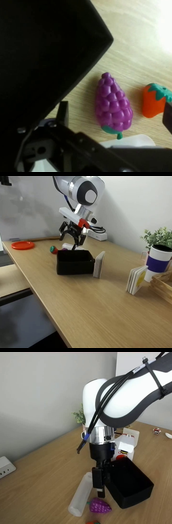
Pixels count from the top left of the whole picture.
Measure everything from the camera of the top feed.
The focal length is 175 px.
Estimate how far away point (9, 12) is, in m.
0.183
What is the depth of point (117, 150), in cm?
9.2
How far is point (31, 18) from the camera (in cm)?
19.2
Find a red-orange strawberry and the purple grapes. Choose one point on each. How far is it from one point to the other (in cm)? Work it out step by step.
Red-orange strawberry: at (151, 105), depth ≈ 23.7 cm
Purple grapes: at (114, 107), depth ≈ 20.5 cm
Gap in the image plane ≈ 5.5 cm
Depth gap = 23.7 - 20.5 = 3.2 cm
Total distance = sqrt(gap in the image plane^2 + depth gap^2) = sqrt(5.5^2 + 3.2^2) = 6.4 cm
